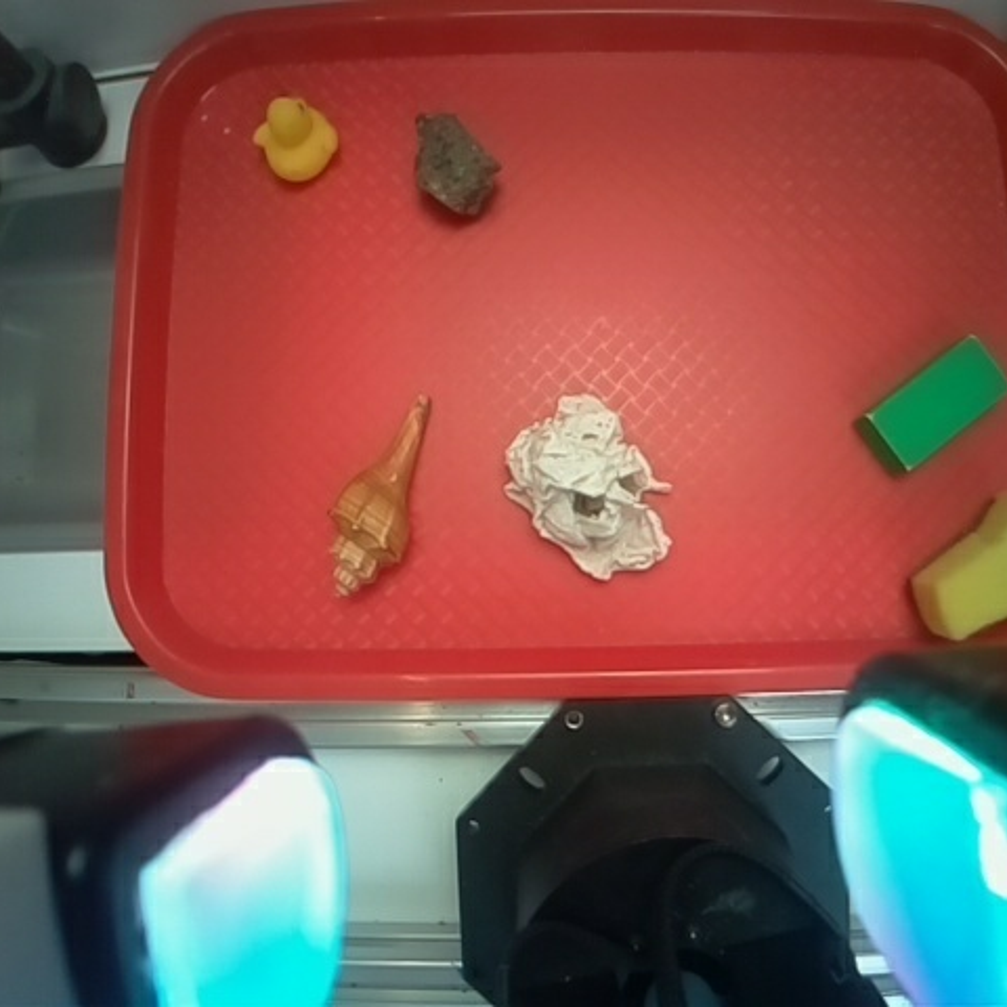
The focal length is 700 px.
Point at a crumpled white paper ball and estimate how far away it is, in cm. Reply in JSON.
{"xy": [584, 487], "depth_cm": 27.8}
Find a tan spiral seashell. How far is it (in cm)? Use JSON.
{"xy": [382, 506], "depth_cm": 27.3}
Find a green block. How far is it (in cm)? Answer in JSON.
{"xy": [936, 401], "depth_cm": 28.2}
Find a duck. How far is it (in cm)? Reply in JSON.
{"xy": [296, 139], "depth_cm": 28.5}
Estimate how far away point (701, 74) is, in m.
0.30
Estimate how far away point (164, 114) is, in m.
0.29
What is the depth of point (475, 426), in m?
0.29
